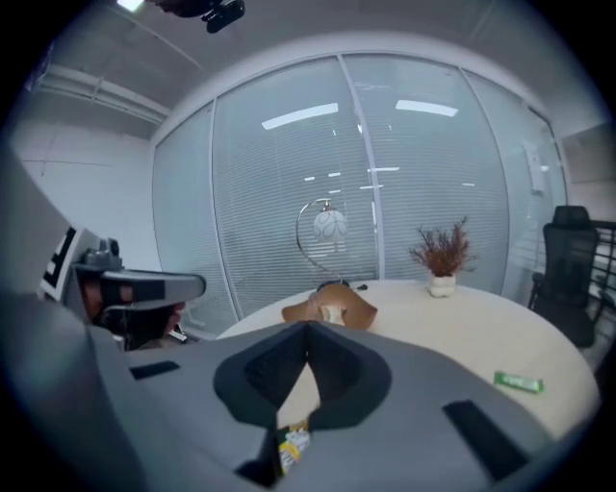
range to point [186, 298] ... 0.121 m
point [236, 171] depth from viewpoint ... 0.859 m
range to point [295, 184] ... 0.795 m
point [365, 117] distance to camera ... 0.633 m
